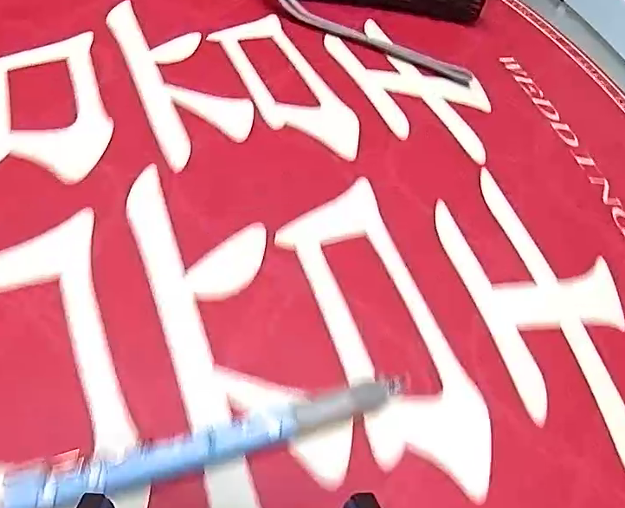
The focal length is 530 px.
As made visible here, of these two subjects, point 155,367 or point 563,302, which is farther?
point 563,302

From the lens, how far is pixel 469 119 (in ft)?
0.930

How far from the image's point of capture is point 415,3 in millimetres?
344

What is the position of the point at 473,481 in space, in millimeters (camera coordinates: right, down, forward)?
(56, 72, 159)

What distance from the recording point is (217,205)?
0.672ft

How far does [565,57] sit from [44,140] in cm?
39.2

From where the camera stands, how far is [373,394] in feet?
0.539

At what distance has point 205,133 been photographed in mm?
229

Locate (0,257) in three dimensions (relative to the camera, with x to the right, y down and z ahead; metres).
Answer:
(-0.113, -0.003, 0.172)

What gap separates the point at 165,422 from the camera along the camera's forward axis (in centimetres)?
14.9

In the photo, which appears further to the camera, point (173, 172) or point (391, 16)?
point (391, 16)

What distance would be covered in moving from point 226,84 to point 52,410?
0.583ft

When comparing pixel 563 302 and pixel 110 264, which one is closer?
pixel 110 264

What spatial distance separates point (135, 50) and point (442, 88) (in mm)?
171

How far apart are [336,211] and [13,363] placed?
0.442 ft

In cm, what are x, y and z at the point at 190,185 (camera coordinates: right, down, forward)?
(-4.8, -2.8, 20.9)

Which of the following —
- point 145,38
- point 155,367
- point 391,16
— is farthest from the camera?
point 391,16

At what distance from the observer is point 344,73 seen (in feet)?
0.926

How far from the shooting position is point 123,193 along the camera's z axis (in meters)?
0.200

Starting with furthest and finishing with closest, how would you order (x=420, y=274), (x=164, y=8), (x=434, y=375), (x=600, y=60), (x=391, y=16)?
1. (x=600, y=60)
2. (x=391, y=16)
3. (x=164, y=8)
4. (x=420, y=274)
5. (x=434, y=375)

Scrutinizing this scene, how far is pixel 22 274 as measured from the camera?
6.67 inches

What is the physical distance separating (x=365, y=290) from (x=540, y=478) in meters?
0.094

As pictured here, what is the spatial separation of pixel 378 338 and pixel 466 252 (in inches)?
2.47
